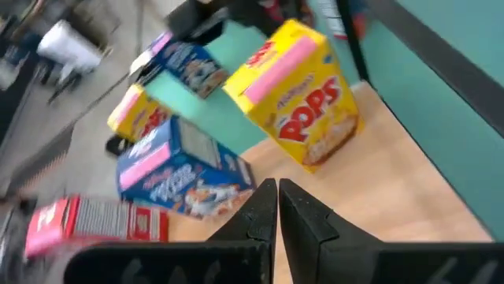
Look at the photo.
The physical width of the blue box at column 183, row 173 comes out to 0.078 metres.
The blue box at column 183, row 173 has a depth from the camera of 0.212 metres.
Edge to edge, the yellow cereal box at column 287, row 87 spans 0.069 metres.
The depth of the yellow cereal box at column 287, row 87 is 0.166 metres.
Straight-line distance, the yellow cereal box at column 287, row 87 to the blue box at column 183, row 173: 0.111 metres.
